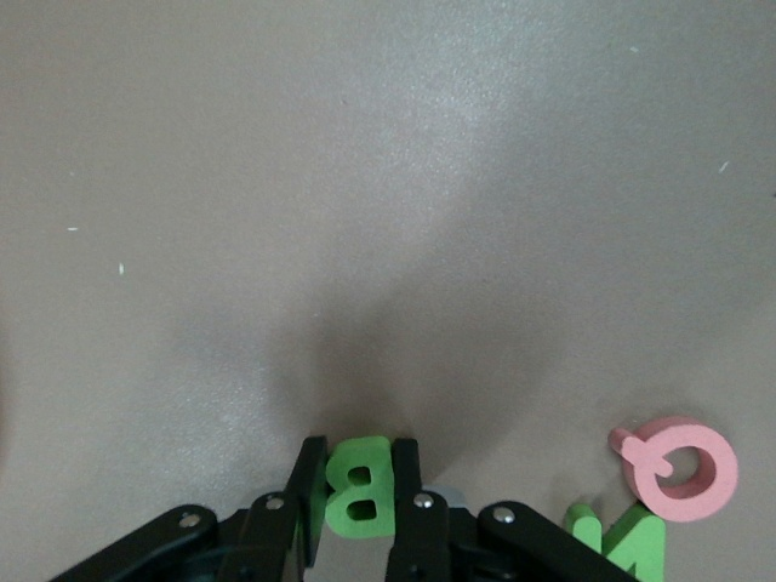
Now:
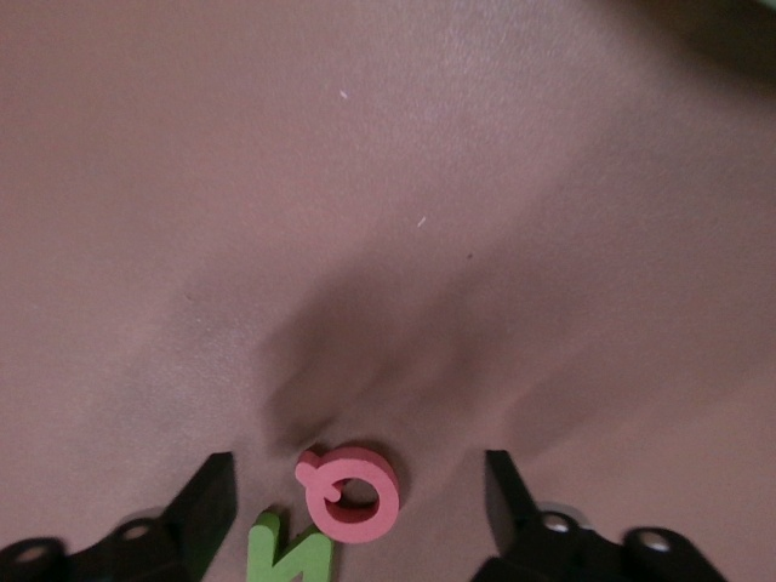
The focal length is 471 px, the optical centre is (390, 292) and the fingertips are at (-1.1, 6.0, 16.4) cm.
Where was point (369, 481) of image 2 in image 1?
[704, 448]
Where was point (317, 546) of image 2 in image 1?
[649, 531]
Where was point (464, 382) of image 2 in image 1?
out of view
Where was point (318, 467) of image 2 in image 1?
[646, 439]
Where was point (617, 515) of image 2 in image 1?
out of view
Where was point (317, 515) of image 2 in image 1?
[648, 495]
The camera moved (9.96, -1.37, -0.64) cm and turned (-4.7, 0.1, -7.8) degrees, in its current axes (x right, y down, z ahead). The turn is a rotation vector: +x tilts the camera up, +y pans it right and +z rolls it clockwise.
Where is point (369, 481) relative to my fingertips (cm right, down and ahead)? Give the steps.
In image 1: (704, 448)
Lens distortion: small
Corrected for the turn = (704, 448) rotated by (4.7, -0.1, 7.8) degrees = (674, 446)
Shift in x = 674 - 369 = 305 px
Pixels from centre = 674 - 390 = 284 px
Depth = (focal length * move right - pixels from centre * move ahead) / shift = (471 * 9.96 - 284 * (-0.64)) / 305 = (4691.16 - (-181.76)) / 305 = 4872.92 / 305 = 16.0 cm
Right of the camera = (x - centre x) * depth / focal length = (369 - 390) * 16.0 / 471 = -0.7 cm
Down from the camera = (y - centre y) * depth / focal length = (481 - 292) * 16.0 / 471 = 6.4 cm
From the fingertips = (right, down, depth) - fingertips = (-0.7, 6.4, 16.0) - (-1.1, 6.0, 16.4) = (0.4, 0.4, -0.4) cm
Would the fingertips close on that exact spot? yes
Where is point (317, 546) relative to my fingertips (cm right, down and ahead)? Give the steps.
In image 1: (649, 531)
Lens distortion: small
Corrected for the turn = (649, 531) rotated by (4.7, -0.1, 7.8) degrees = (607, 515)
Shift in x = 607 - 317 = 290 px
Pixels from centre = 607 - 390 = 217 px
Depth = (focal length * move right - pixels from centre * move ahead) / shift = (471 * 9.96 - 217 * (-0.64)) / 290 = (4691.16 - (-138.88)) / 290 = 4830.04 / 290 = 16.7 cm
Right of the camera = (x - centre x) * depth / focal length = (317 - 390) * 16.7 / 471 = -2.6 cm
Down from the camera = (y - centre y) * depth / focal length = (546 - 292) * 16.7 / 471 = 9.0 cm
From the fingertips = (right, down, depth) - fingertips = (-2.6, 9.0, 16.7) - (-1.1, 6.0, 16.4) = (-1.5, 3.0, 0.3) cm
Would the fingertips close on that exact spot? no
